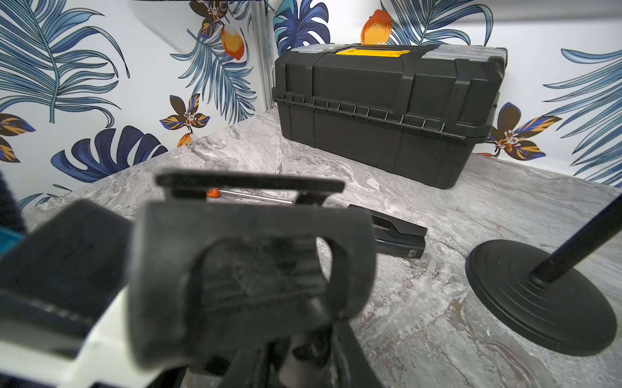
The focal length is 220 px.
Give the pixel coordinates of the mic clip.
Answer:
(249,268)

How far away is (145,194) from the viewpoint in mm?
414

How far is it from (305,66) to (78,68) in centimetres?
45.9

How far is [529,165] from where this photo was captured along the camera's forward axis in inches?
17.50

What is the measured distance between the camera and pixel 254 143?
0.559 m

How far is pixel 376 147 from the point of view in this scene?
0.415 metres

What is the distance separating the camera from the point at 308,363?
6.4cm

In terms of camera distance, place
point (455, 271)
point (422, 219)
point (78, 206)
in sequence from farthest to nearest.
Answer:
point (422, 219), point (455, 271), point (78, 206)

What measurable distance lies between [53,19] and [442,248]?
2.441 feet

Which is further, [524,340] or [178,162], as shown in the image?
[178,162]

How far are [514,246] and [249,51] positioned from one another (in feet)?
2.606

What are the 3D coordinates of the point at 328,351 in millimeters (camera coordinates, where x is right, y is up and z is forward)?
(8, -45, 65)

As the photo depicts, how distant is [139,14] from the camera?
1.585 feet

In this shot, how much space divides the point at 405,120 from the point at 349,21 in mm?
351

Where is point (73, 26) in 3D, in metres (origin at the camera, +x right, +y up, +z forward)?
(-0.438, 0.293, 0.417)

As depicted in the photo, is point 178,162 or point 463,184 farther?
point 178,162

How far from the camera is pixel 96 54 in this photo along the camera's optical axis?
45.2 centimetres

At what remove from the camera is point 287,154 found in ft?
1.674
